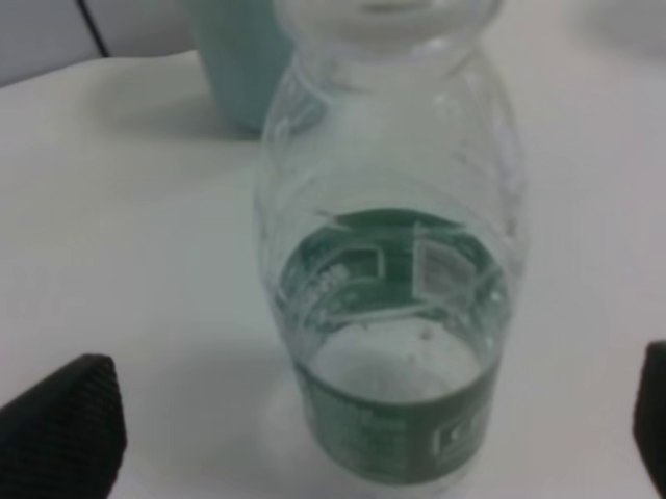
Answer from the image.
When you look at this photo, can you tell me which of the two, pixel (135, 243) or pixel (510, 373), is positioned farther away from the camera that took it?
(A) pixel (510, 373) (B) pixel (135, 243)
B

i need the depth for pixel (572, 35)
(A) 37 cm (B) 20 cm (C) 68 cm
A

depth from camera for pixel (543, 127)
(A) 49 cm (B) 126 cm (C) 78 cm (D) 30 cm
D

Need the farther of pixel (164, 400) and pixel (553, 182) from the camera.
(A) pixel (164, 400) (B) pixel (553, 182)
B

